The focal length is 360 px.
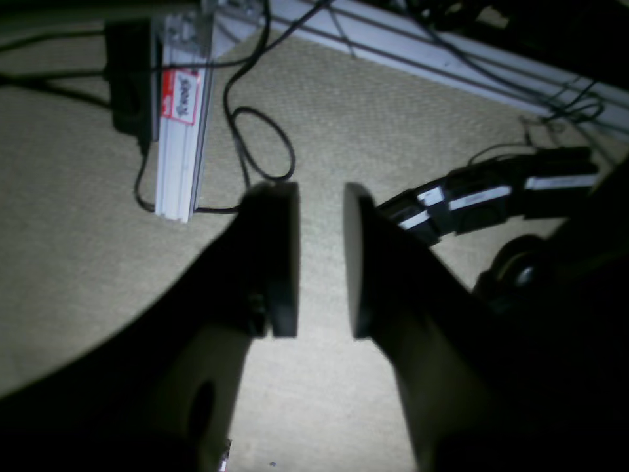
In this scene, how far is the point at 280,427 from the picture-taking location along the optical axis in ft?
3.568

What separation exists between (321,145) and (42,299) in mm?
773

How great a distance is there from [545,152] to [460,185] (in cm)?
14.6

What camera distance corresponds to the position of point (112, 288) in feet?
2.765

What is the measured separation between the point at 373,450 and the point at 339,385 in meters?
0.361

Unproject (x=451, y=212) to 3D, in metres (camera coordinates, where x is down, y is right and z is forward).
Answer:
(-0.042, 0.241, 0.627)

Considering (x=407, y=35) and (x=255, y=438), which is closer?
(x=407, y=35)

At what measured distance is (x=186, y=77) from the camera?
522 mm

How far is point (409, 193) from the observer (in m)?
0.648

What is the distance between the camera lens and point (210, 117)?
1.975 ft

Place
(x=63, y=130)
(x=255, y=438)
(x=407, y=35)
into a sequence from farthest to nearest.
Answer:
(x=255, y=438)
(x=63, y=130)
(x=407, y=35)

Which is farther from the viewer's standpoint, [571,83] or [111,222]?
[111,222]

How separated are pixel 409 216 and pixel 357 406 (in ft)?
2.121

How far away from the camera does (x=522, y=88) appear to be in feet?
1.610

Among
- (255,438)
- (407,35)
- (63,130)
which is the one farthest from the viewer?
(255,438)

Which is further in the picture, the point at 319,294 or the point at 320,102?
the point at 319,294

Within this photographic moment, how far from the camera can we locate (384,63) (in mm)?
503

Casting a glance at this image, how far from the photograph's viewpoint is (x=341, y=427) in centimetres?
108.2

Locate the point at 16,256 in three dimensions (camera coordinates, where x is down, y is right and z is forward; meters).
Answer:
(0.046, -0.656, 0.798)

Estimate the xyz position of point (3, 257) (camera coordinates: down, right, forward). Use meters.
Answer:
(0.049, -0.688, 0.801)

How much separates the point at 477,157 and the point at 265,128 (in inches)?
14.52

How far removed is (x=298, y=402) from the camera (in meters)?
1.015

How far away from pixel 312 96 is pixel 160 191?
0.317 meters
